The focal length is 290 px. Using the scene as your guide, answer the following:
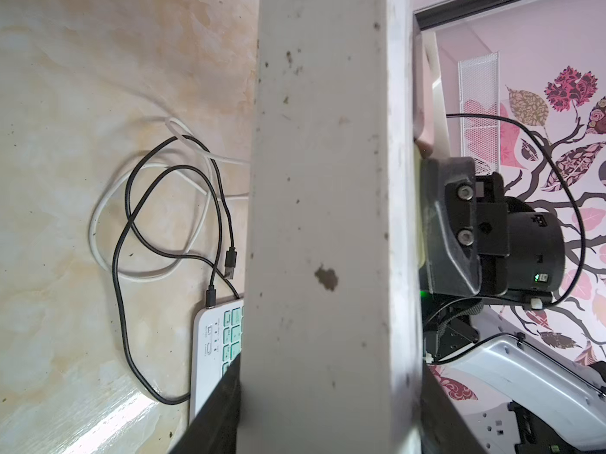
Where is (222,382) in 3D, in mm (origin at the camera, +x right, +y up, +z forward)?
(-22, -39, 84)

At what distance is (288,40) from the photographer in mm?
68

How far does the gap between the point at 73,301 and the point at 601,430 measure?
470 millimetres

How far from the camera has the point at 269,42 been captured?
7.1 centimetres

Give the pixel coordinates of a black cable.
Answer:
[115,271]

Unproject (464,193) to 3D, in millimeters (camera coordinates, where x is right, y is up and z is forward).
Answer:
(74, 15, 127)

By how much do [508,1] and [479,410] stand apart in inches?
36.00

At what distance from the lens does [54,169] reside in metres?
0.21

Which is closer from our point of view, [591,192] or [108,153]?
[108,153]

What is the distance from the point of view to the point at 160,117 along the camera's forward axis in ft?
0.91

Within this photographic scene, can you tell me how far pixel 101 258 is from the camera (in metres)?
0.23

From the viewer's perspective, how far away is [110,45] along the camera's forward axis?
0.783 ft

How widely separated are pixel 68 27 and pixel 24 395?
0.760 ft

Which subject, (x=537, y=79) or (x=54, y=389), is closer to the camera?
(x=54, y=389)

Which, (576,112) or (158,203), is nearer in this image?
(158,203)

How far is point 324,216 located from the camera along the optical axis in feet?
0.20

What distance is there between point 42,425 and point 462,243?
0.27 m

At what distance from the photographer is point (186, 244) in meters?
0.30
